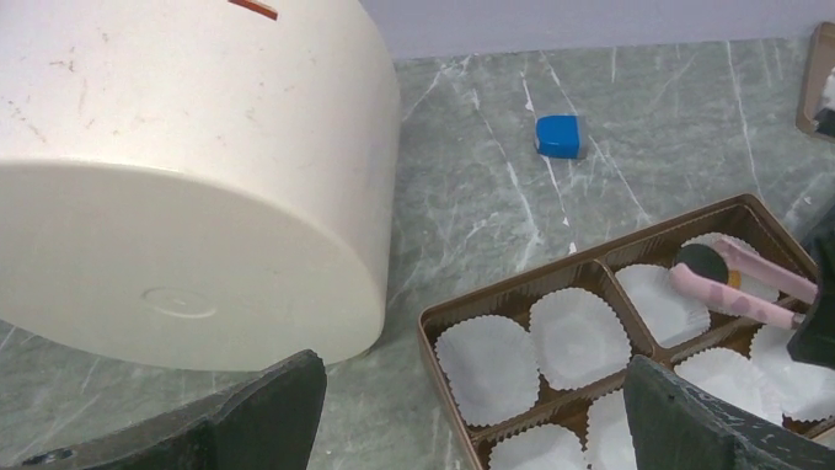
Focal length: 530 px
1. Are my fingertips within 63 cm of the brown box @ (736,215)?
Yes.
